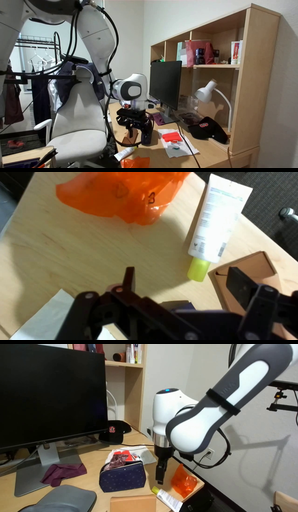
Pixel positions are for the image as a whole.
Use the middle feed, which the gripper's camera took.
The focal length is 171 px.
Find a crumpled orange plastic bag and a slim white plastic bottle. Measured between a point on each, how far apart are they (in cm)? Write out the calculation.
Crumpled orange plastic bag: pixel (120, 195), depth ≈ 20.2 cm
Slim white plastic bottle: pixel (215, 225), depth ≈ 19.9 cm
Offset in the image plane ≈ 11.6 cm
Depth offset = 20.2 − 19.9 = 0.3 cm
Total distance = √(offset in the image plane² + depth offset²) = √(11.6² + 0.3²) = 11.6 cm
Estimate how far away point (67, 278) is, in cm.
25.0
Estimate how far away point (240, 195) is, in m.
0.200
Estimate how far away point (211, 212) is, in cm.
19.9
